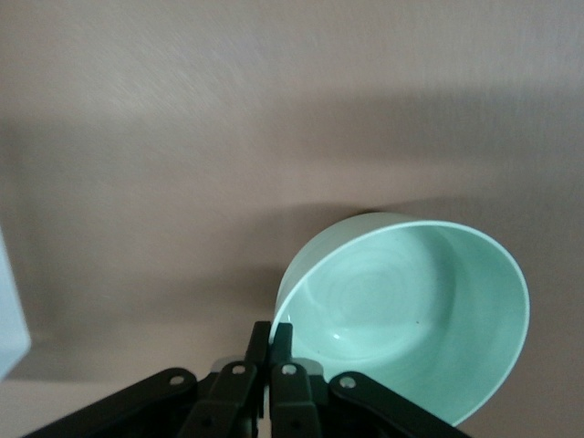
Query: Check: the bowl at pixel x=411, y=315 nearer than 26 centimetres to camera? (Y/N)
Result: Y
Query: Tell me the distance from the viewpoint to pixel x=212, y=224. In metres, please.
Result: Estimated at 0.193 metres.
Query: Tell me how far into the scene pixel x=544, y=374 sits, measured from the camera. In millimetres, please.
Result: Roughly 215 millimetres from the viewpoint.
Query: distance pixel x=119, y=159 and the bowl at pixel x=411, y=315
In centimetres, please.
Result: 18.1 centimetres or so.
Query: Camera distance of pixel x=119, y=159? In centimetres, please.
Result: Its depth is about 18.4 centimetres.
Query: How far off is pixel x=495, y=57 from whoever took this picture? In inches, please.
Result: About 6.3 inches from the camera.
